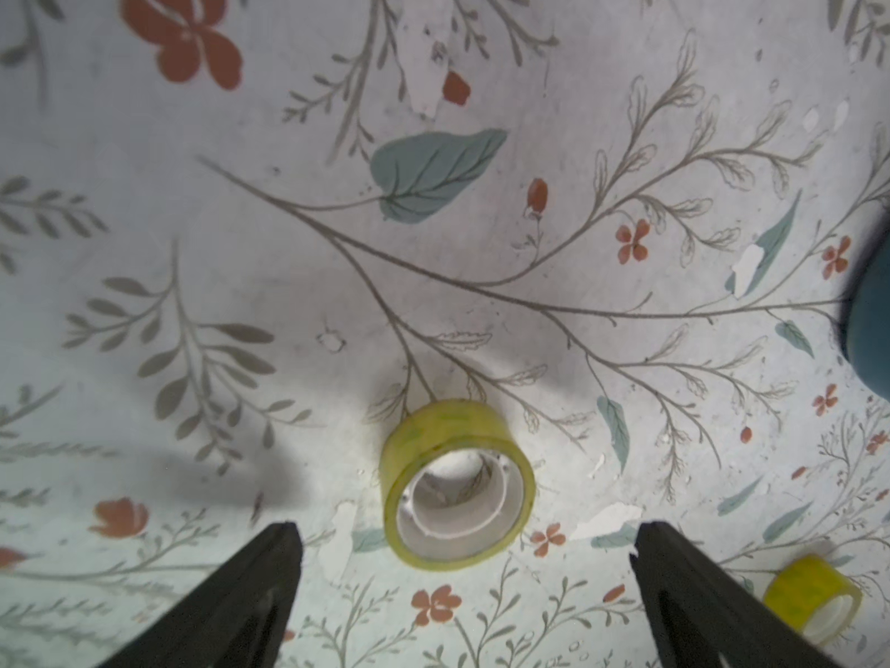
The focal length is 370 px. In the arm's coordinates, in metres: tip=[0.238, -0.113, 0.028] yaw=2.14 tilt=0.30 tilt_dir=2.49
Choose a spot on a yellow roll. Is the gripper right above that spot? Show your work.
Yellow roll: at (458, 483)
Spot straight below the gripper: (456, 473)
Gap right in the picture: about 0.000 m
Gap up in the picture: about -0.004 m
Picture right, in the arm's axes = (cos(yaw), sin(yaw)) = (cos(2.14), sin(2.14)) = (-0.539, 0.842)
Picture up, in the arm's axes = (-sin(yaw), cos(yaw)) = (-0.842, -0.539)
Move = gap right * picture right + gap up * picture up = 0.000 * (-0.539, 0.842) + (-0.004) * (-0.842, -0.539) = (0.003, 0.002) m
Target = tip + move = (0.238, -0.113) + (0.003, 0.002) = (0.241, -0.111) m
Length of the move = sqrt(0.003^2 + 0.002^2) = 0.004 m
Lined up (within 0.02 m)? 0.004 < 0.02, so yes
